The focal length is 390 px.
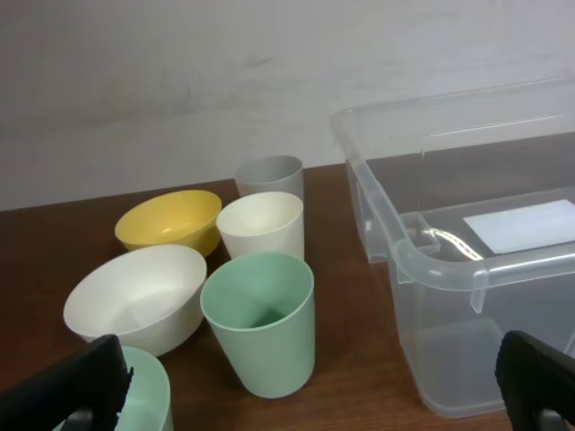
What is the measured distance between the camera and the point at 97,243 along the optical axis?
1.683 ft

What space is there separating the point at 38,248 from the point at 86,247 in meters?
0.073

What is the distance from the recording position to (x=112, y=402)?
91 millimetres

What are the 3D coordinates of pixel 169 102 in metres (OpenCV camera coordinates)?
(-0.168, -0.162, 0.572)

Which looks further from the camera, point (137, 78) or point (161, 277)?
point (137, 78)

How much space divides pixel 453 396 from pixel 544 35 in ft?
1.750

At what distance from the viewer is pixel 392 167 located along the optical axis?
417 mm

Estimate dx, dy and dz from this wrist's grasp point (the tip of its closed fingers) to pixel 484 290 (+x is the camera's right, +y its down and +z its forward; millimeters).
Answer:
(83, 0, 74)

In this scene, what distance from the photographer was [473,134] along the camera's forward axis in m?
0.401

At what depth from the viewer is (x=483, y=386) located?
0.218 m

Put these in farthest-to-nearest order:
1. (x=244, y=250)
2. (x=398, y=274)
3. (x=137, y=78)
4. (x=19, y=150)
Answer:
(x=19, y=150)
(x=137, y=78)
(x=244, y=250)
(x=398, y=274)

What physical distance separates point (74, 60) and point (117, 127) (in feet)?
0.328

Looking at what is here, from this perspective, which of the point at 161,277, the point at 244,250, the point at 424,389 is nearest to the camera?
the point at 424,389

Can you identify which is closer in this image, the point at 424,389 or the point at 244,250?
the point at 424,389

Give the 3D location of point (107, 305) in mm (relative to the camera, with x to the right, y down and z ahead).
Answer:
(-163, 82, 366)

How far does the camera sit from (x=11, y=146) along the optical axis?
1.996 ft

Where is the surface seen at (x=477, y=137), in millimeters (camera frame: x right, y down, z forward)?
(204, -84, 403)

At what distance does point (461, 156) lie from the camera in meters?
0.414

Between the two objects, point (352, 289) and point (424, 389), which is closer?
point (424, 389)

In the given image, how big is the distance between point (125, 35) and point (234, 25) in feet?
0.477

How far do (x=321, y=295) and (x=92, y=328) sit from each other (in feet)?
0.644

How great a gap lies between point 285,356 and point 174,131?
1.451 feet

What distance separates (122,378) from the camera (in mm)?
97

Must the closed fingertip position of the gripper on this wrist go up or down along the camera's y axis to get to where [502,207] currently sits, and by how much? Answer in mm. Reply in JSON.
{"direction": "up", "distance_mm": 43}

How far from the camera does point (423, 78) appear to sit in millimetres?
548

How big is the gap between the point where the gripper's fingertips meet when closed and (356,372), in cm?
20.2

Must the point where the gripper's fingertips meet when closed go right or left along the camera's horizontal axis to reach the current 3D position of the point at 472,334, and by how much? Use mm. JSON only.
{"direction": "right", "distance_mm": 88}
